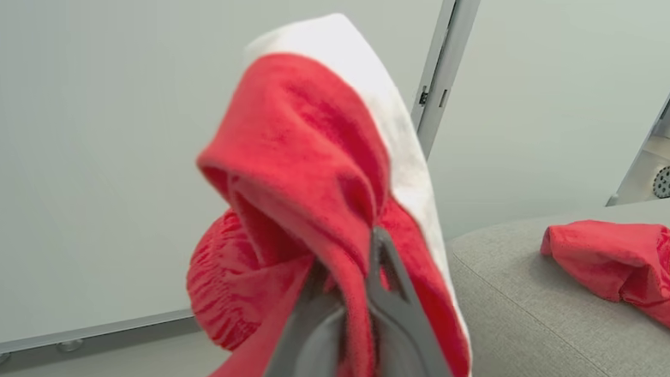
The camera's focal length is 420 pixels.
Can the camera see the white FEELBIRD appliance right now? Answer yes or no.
no
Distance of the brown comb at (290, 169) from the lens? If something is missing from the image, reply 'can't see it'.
can't see it
Point to any clothing, then give the depth in cm. If something is missing from the image, reply 'can't see it'.
(300, 145), 8.0 centimetres
